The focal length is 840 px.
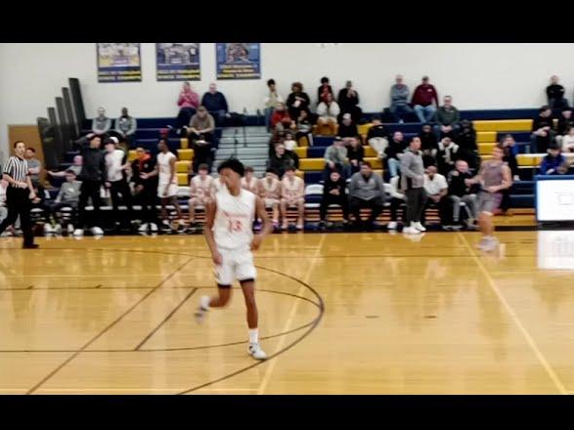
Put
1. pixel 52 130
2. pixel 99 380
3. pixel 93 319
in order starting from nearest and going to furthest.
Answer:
pixel 99 380 < pixel 93 319 < pixel 52 130

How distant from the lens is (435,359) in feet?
25.3

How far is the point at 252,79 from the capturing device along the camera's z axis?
23.5m

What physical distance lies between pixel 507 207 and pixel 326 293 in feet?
30.6

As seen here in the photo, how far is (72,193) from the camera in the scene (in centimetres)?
1840

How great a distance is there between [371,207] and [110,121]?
9.03m

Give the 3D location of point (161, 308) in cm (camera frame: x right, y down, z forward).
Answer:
(-152, 113, 1014)

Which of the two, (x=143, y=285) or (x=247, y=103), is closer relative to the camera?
(x=143, y=285)

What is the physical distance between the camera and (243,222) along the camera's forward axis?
7.85m

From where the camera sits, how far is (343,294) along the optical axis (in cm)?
1075

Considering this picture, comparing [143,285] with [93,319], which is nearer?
[93,319]

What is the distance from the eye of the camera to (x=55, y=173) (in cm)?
2090

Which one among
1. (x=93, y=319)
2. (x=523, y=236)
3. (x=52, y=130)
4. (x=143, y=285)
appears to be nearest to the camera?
(x=93, y=319)

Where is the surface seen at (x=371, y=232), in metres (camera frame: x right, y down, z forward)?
(1.72, 0.35, 17.12)

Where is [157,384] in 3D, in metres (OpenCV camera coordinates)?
(-1.09, 1.43, 7.06)

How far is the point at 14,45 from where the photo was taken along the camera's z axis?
23.8m

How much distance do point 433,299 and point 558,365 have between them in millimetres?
3011

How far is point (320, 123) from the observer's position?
22050mm

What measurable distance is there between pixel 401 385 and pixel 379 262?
6.33 meters

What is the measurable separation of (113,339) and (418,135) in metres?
13.6

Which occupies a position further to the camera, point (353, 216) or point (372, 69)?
point (372, 69)

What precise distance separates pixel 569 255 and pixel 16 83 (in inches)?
669

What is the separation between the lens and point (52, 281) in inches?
471
